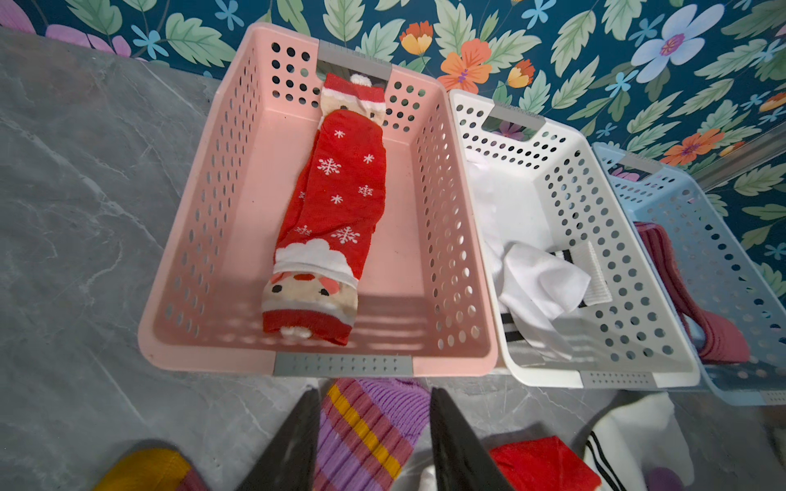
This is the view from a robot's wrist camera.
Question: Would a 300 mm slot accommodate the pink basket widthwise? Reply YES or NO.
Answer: YES.

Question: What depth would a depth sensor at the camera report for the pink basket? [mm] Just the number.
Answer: 266

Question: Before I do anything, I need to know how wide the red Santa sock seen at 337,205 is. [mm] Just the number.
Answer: 90

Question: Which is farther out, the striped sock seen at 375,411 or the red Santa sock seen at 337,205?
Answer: red Santa sock

